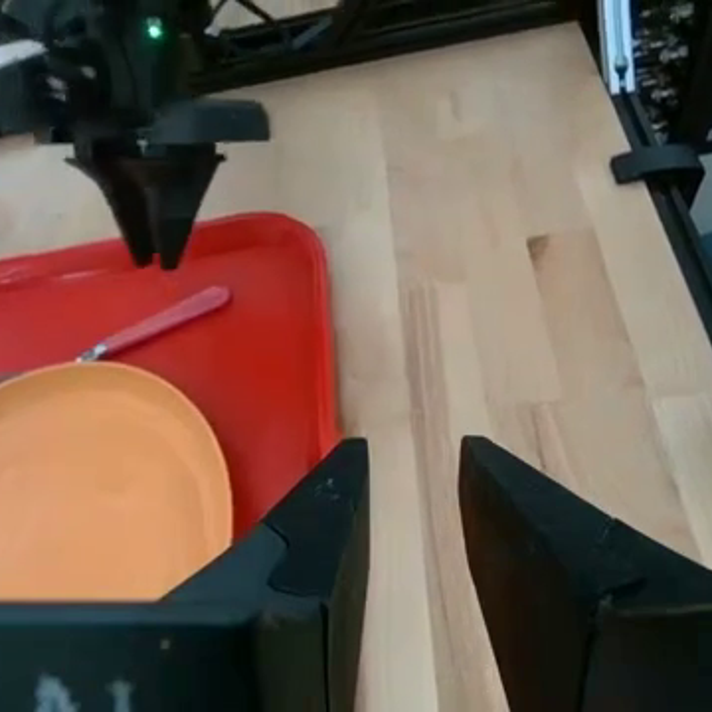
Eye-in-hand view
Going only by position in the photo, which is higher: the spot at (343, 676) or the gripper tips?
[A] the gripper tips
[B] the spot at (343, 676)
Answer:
A
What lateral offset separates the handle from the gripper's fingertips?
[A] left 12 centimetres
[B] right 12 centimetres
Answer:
A
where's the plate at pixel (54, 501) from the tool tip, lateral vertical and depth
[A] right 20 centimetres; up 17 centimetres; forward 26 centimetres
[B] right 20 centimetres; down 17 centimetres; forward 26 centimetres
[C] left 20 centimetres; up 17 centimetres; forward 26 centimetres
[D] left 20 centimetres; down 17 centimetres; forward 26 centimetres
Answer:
D
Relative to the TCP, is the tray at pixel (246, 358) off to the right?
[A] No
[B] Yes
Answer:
A
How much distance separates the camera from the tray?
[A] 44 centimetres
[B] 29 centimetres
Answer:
A
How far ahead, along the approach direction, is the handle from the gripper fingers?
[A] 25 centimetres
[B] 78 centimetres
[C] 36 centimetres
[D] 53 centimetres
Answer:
C
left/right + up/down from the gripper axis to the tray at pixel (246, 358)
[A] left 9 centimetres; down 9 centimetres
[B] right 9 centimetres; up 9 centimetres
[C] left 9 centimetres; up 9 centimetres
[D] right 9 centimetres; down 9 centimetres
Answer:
A
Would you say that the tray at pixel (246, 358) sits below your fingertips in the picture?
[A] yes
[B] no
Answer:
B
